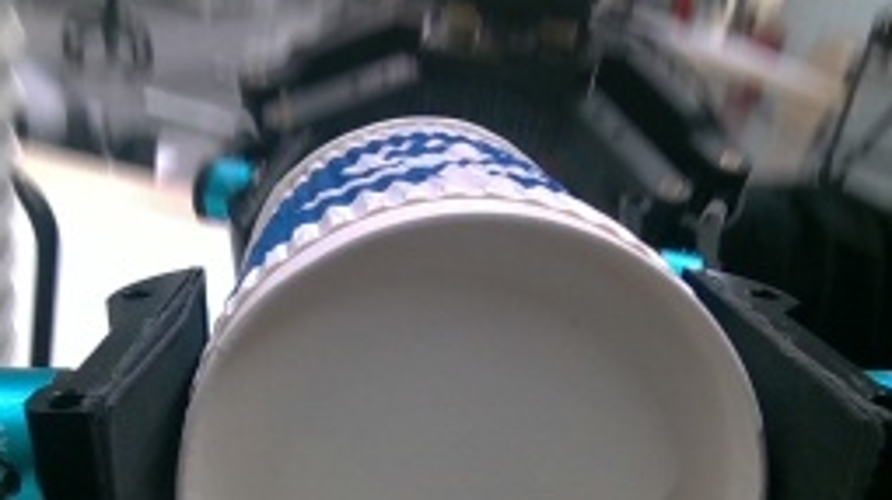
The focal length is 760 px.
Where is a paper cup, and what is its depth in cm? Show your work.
Location: (473, 480)
Endpoints: (187, 424), (757, 424)
Size in pixels = 757 - 187 = 570 px
True size ≈ 5.6 cm
Depth = focal length * true size / size in pixels = 760 * 5.6 / 570 = 7.5 cm
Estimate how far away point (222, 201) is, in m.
0.183
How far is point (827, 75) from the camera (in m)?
2.642
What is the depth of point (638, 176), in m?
0.180
